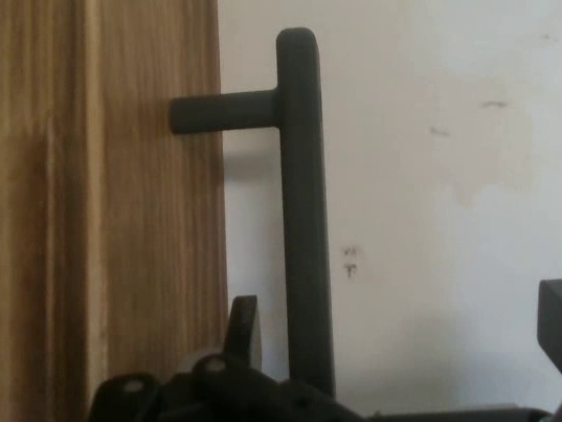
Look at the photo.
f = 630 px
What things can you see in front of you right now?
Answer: I can see a black bar handle, a wooden surface, a pale marked surface and parts of my black gripper.
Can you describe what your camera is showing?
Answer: A black bar-shaped handle with a short post sits next to a brown wooden surface, in front of a pale surface with a few scuffs and stains, with parts of my gripper along the bottom and right edges.
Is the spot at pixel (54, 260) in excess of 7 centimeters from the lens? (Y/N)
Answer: Y
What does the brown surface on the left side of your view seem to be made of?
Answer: Wood with visible grain.
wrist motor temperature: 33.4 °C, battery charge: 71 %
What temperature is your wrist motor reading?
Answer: My wrist motor is reading 33.4 °C.
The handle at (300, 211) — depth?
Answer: 21.7 centimeters
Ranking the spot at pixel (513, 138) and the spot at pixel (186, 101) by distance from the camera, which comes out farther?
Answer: the spot at pixel (513, 138)
